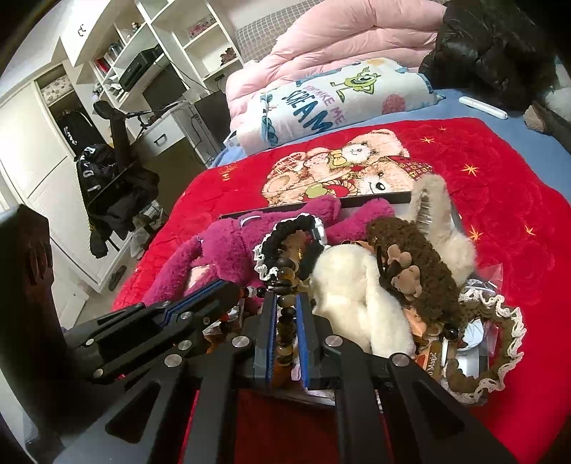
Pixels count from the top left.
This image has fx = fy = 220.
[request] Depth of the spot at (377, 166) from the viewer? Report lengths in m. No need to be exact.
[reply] 0.32
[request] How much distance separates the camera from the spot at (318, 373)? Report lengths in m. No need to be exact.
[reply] 0.07
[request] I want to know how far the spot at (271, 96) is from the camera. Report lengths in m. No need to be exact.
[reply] 0.64
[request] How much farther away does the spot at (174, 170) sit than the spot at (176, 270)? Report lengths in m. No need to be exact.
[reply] 1.10
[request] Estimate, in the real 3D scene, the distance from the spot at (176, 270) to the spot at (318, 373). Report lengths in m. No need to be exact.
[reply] 0.19
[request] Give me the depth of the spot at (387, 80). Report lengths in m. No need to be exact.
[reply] 0.43
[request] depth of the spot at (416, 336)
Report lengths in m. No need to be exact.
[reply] 0.11
